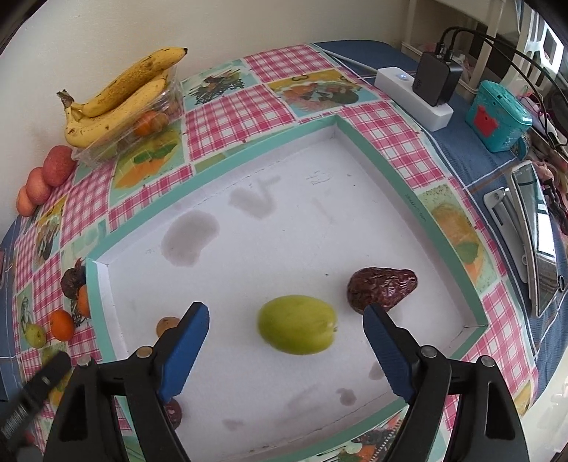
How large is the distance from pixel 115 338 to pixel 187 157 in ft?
0.656

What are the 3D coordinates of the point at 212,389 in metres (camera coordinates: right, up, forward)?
(-0.055, -0.121, 0.140)

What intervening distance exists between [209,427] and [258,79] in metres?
0.423

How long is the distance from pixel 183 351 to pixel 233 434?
12.5 centimetres

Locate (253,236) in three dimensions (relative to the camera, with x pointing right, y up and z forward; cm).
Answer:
(-2.5, -0.4, 18.6)

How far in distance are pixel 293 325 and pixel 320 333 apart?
1.6 centimetres

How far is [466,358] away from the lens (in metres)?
0.126

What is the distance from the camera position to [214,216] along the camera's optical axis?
7.76 inches

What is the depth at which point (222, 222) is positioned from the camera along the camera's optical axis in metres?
0.194

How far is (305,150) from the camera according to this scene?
8.42 inches

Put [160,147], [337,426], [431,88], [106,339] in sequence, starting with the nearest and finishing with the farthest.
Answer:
[337,426] → [106,339] → [431,88] → [160,147]

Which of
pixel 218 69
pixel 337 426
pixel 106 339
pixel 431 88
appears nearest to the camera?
pixel 337 426

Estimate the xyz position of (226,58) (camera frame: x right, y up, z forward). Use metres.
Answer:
(-0.105, 0.320, 0.327)

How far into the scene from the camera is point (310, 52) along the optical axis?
316 millimetres

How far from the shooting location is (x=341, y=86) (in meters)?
0.260

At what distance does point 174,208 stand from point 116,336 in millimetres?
137

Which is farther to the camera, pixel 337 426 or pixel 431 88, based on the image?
pixel 431 88

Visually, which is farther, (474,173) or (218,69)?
(218,69)

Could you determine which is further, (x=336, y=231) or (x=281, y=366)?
(x=336, y=231)

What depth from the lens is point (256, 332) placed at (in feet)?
0.511

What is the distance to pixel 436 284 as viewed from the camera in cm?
15.4

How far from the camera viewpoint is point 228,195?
0.669 feet

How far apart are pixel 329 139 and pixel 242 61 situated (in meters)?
0.263
